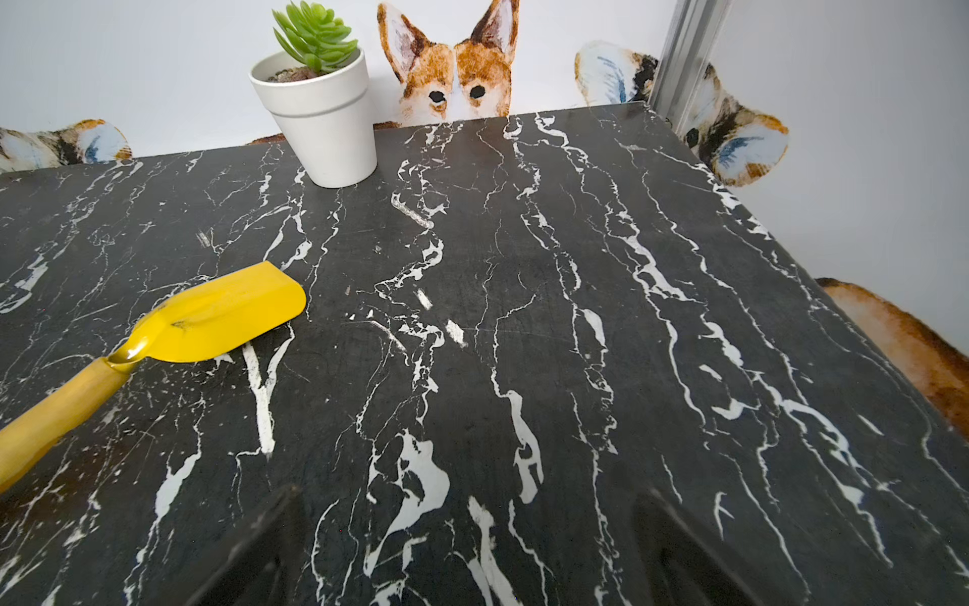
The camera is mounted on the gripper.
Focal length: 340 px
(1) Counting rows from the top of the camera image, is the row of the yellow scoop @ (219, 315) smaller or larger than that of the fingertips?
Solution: The row number is smaller for the yellow scoop @ (219, 315).
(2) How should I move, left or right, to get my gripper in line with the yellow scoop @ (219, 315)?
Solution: Easy: left.
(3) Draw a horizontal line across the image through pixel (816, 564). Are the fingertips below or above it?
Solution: The fingertips appear above pixel (816, 564) in the image.
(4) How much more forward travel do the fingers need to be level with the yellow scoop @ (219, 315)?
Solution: Estimated 11.4 cm.
